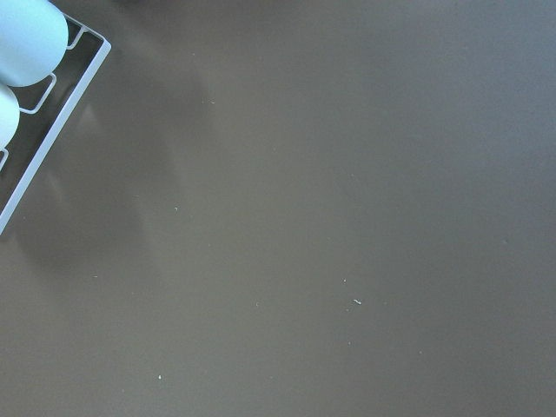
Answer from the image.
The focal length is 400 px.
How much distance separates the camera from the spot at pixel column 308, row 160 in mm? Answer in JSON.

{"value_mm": 393}

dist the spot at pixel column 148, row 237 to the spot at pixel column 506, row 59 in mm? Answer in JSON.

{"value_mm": 390}

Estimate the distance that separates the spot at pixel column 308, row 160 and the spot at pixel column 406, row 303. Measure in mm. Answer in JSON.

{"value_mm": 167}

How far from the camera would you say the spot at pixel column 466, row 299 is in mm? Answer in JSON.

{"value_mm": 389}

